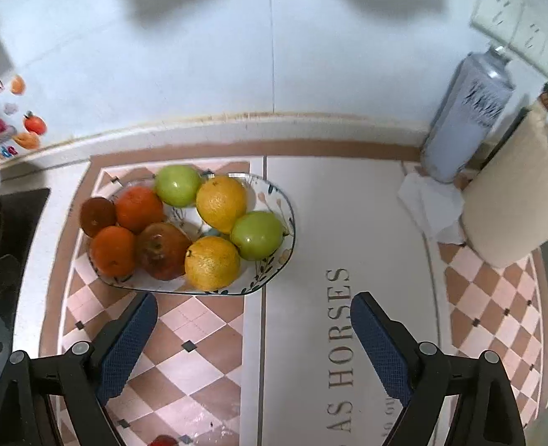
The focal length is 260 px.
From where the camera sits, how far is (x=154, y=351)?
253 millimetres

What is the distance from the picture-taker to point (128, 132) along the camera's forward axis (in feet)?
1.184

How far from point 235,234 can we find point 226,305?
0.087 meters

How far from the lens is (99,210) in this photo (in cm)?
26.4

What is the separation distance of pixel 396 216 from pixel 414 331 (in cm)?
16.0

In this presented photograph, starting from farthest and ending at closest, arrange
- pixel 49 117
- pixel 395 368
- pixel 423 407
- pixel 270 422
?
pixel 49 117
pixel 270 422
pixel 395 368
pixel 423 407

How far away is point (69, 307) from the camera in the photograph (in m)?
0.267

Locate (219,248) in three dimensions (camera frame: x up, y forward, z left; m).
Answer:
(-0.025, 0.244, 0.052)

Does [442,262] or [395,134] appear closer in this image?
[442,262]

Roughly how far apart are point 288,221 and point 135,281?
19.8cm

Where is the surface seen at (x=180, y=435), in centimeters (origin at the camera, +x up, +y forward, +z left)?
(-24.6, 20.6, 10.2)

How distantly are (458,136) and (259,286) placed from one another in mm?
343

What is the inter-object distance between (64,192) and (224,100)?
1.113ft

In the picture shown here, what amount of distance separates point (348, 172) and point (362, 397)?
306 millimetres

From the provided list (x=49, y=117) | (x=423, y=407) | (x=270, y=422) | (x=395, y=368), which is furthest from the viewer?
(x=49, y=117)

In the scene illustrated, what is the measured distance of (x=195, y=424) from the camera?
215 mm

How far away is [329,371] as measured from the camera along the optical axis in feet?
0.817

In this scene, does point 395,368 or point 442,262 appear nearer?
point 395,368

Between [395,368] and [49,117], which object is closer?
[395,368]

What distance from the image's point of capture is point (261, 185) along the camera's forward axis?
32.8 cm

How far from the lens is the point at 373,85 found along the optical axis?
314 millimetres

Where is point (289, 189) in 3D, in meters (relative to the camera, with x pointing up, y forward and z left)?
(0.047, 0.357, -0.022)

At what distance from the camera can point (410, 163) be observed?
0.385 meters
